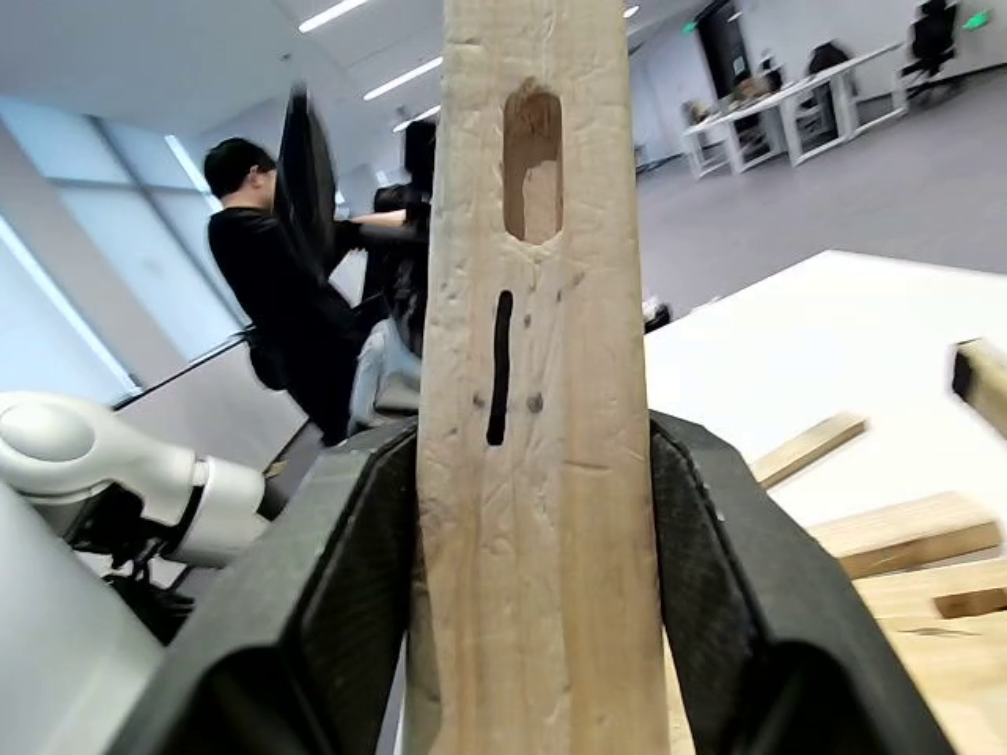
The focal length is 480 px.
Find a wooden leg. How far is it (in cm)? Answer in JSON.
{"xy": [537, 633], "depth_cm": 7.3}
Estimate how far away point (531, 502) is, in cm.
7.7
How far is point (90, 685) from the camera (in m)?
0.185
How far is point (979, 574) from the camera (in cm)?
25.2
